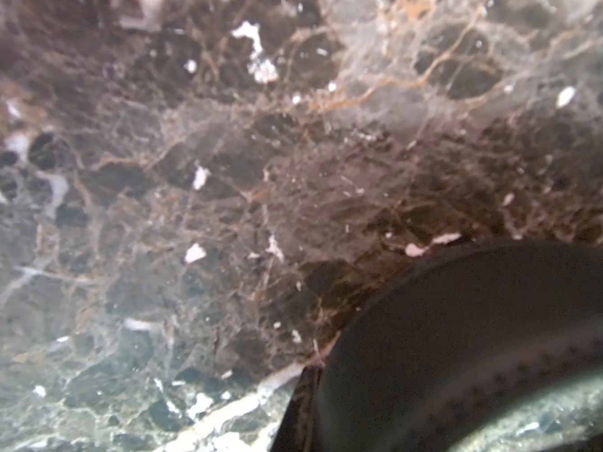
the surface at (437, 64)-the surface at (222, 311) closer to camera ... the surface at (437, 64)
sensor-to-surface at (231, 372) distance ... 8.7 centimetres
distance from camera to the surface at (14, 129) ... 6.9 centimetres
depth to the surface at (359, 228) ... 6.9 centimetres
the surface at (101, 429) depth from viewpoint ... 10.2 centimetres
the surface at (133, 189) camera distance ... 7.2 centimetres
